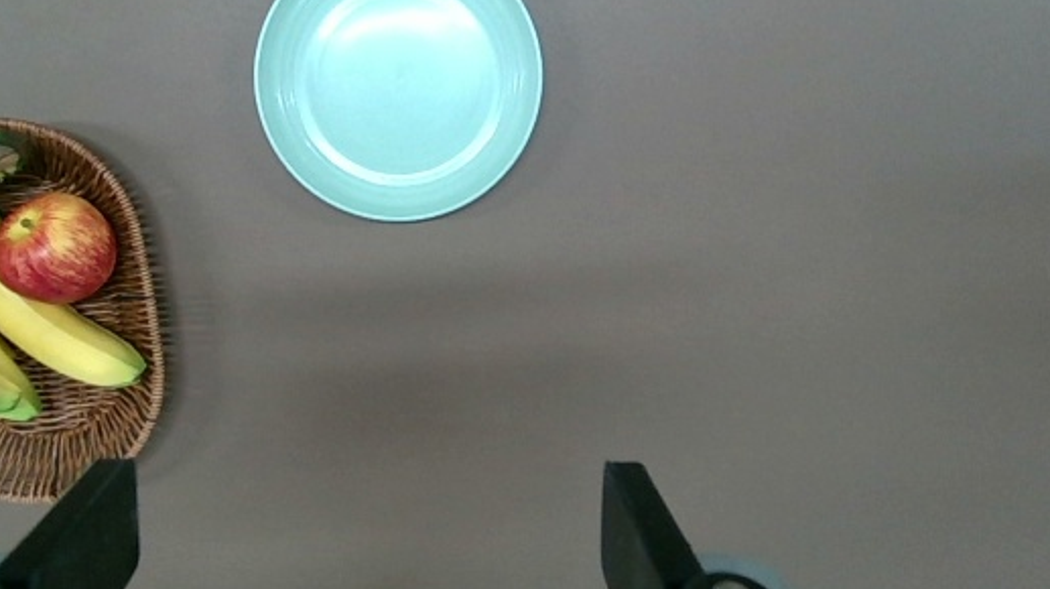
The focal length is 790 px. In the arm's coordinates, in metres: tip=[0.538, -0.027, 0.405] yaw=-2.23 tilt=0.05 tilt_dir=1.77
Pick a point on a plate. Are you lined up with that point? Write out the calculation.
Plate: at (397, 59)
Spot straight below the gripper: (426, 197)
Error right in the image ≈ -0.020 m
Error up in the image ≈ 0.097 m
Image right, in the arm's axes = (cos(yaw), sin(yaw)) = (cos(-2.23), sin(-2.23)) = (-0.612, -0.790)
Image up, in the arm's axes = (-sin(yaw), cos(yaw)) = (0.790, -0.612)
Move = error right × image right + error up × image up = -0.020 × (-0.612, -0.790) + 0.097 × (0.790, -0.612) = (0.089, -0.044) m
New position = tip + move = (0.538, -0.027) + (0.089, -0.044) = (0.627, -0.071) m
Distance to move = √(0.089² + (-0.044)²) = 0.099 m
Lined up (within 0.02 m)? 0.099 ≥ 0.02, so no
